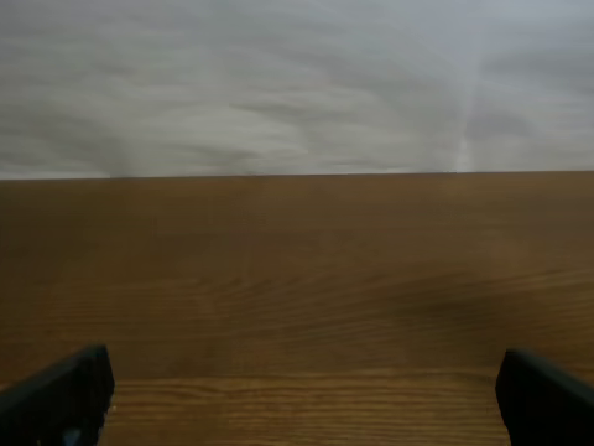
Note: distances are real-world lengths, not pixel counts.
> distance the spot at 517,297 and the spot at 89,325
39.9 cm.
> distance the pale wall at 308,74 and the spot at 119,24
26.2 cm.
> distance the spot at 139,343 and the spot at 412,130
48.2 cm.
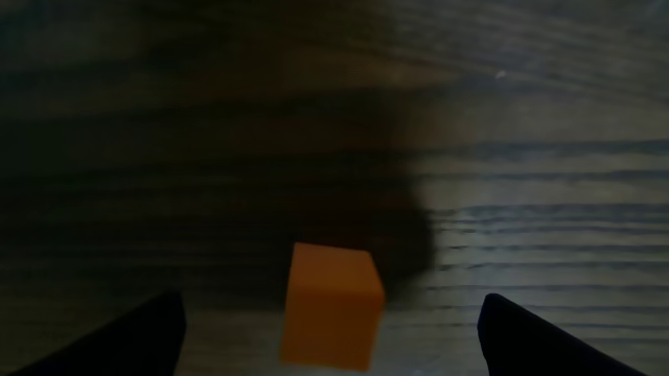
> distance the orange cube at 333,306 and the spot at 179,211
5.8 cm.
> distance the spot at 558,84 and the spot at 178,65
11.7 cm.
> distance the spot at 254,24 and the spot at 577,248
13.2 cm.
